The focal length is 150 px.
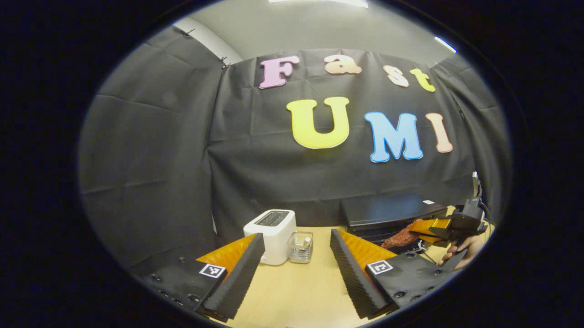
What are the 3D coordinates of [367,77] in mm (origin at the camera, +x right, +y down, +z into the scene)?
(519, -692, 715)

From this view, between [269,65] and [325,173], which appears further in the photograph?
[269,65]

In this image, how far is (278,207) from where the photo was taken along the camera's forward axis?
0.767 metres

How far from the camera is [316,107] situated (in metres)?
0.769

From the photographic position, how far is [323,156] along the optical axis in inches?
28.96

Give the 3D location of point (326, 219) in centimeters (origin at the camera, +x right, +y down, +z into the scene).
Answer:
(18.8, 32.1, 72.2)

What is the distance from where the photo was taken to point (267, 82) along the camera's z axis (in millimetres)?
857

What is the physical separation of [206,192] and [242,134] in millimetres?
436

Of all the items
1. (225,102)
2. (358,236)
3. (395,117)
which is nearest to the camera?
(358,236)

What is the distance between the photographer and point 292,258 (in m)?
0.422

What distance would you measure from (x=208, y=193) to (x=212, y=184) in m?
0.077

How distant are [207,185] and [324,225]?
27.43 inches

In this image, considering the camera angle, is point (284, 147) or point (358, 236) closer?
point (358, 236)

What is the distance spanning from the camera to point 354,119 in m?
0.722

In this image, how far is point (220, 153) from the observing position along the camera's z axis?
776 mm

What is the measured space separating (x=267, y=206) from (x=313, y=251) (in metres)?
0.388

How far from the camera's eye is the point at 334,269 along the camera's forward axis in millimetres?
353

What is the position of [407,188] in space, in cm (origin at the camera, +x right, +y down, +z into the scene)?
(66.1, 14.4, 63.6)

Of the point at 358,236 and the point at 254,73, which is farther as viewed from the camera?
the point at 254,73

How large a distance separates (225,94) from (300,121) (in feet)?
2.008

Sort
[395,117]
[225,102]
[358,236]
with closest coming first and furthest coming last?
1. [358,236]
2. [395,117]
3. [225,102]

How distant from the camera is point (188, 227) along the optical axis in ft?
1.768

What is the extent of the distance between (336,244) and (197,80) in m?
1.189
